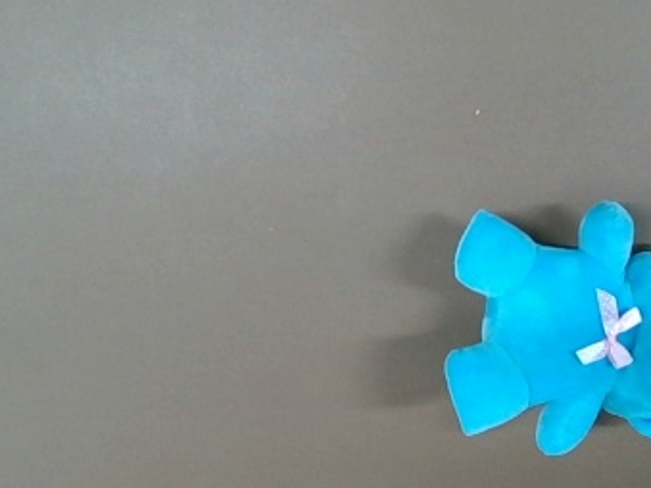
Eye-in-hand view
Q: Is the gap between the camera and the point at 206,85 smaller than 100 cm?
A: yes
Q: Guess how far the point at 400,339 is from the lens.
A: 0.550 m
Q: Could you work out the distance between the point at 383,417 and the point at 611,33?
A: 0.320 m
